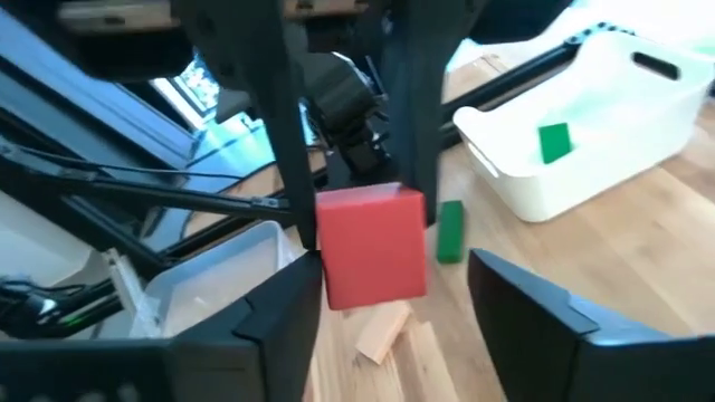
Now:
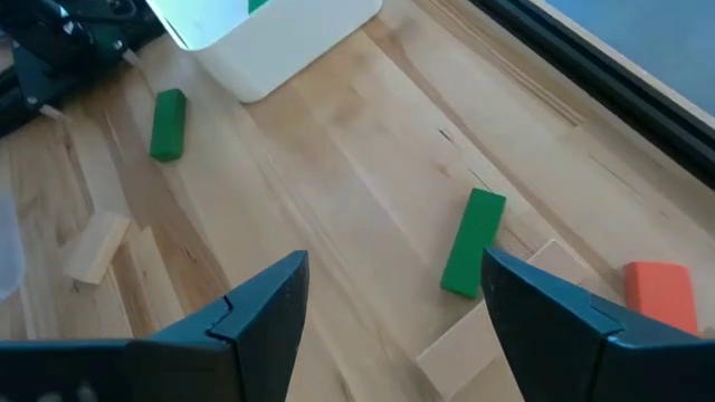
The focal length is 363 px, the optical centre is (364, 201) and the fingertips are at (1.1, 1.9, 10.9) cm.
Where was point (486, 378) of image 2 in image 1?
out of view
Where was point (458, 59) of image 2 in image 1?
out of view
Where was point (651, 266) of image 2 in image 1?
out of view
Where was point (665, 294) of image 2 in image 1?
out of view
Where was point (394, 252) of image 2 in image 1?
out of view
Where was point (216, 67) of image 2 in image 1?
[524, 190]
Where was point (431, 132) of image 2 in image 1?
out of view
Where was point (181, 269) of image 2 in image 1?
[464, 375]
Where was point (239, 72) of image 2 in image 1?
[541, 196]
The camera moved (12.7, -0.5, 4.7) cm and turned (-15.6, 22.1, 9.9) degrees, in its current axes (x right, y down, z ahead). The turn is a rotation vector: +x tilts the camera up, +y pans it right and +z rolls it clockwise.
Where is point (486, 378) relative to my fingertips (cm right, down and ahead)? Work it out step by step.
In image 1: out of view, so can't triangulate
Depth ≈ 22.9 cm
Right of the camera ≈ 7.8 cm
Down from the camera ≈ 11.3 cm
From the fingertips = (right, down, depth) - fingertips = (7.8, 11.3, 22.9) - (1.1, 1.9, 10.9) = (6.7, 9.4, 12.0) cm
Is that point where the fingertips would close? no
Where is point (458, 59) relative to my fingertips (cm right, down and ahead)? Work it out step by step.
In image 1: out of view, so can't triangulate
Depth ≈ 32.0 cm
Right of the camera = (x - centre x) · depth / focal length = (458 - 364) · 32.0 / 363 = 8.3 cm
Down from the camera = (y - centre y) · depth / focal length = (59 - 201) · 32.0 / 363 = -12.5 cm
From the fingertips = (right, down, depth) - fingertips = (8.3, -12.5, 32.0) - (1.1, 1.9, 10.9) = (7.2, -14.4, 21.1) cm
Is that point where the fingertips would close? no
